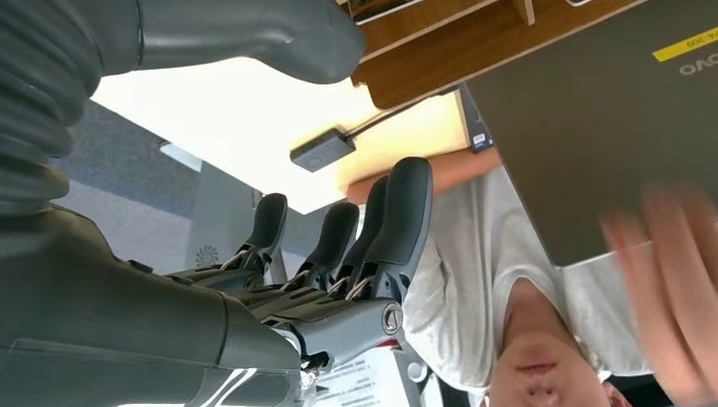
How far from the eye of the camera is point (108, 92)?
1.170 feet

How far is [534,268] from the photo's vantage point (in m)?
0.612

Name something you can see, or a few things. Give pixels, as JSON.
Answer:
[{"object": "black card reader", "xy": [322, 150]}, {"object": "grey laptop", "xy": [656, 97]}, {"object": "wooden sorter tray", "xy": [458, 27]}]

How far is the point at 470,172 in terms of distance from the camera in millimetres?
664

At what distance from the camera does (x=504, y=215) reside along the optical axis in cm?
64.7
